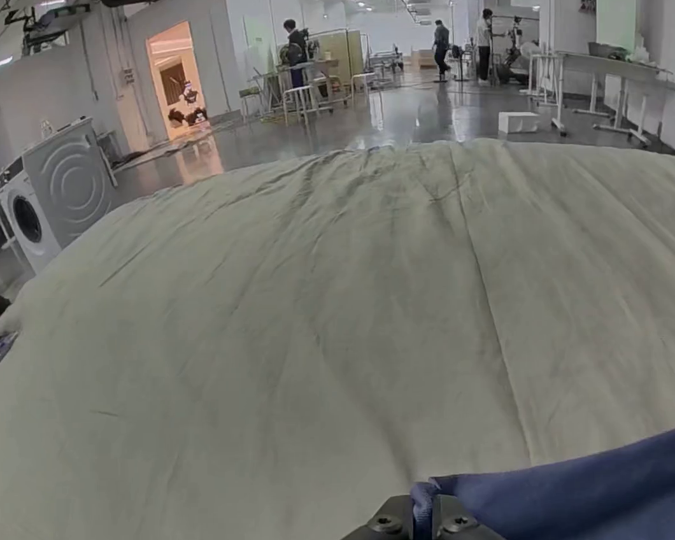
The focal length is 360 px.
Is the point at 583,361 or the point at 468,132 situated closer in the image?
the point at 583,361

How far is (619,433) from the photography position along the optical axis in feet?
0.459

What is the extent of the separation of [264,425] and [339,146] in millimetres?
3167

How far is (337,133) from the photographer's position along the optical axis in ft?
11.886

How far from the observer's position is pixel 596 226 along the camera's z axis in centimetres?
32.8

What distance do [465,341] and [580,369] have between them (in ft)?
0.261

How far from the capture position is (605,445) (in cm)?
13.8

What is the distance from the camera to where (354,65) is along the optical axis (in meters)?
5.989

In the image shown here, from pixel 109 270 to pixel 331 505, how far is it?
0.520 metres

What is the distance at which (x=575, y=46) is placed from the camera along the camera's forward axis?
12.665ft

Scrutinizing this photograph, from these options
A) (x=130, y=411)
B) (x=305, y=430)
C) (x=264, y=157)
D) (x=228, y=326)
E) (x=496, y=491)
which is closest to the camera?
(x=496, y=491)

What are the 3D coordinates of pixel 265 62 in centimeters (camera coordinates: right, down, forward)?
(-153.3, -397.7, 635.1)

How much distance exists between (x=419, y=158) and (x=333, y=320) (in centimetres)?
42.7

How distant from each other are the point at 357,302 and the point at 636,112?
412.0 cm

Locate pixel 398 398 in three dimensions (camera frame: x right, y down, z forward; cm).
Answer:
(3.5, 7.5, 20.2)

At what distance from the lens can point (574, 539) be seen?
9.9 cm

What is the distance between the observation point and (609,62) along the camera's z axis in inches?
83.57

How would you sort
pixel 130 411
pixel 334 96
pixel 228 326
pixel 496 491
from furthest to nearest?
pixel 334 96 > pixel 228 326 > pixel 130 411 > pixel 496 491

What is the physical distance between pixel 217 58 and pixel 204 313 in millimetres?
7178

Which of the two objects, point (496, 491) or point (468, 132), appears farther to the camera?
point (468, 132)

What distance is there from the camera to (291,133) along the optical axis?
164.22 inches

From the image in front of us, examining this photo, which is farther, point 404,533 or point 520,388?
point 520,388

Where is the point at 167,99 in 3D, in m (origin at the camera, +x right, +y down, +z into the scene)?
(-3.517, -3.487, 6.494)
